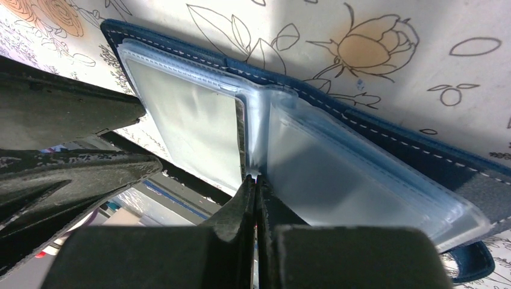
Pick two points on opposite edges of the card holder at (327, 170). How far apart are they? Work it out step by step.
True span ≈ 14.9 cm
Opposite edges: (131, 81), (481, 234)
Apparent span = √((481 - 131)² + (234 - 81)²) = 382 px
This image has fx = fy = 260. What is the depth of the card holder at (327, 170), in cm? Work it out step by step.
Distance = focal length · true span / apparent span = 260 · 14.9 / 382 = 10.1 cm
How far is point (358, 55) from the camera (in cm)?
7.0
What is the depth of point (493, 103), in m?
0.063
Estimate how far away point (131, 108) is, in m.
0.129
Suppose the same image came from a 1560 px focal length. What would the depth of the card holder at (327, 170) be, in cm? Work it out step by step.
Distance = focal length · true span / apparent span = 1560 · 14.9 / 382 = 60.8 cm
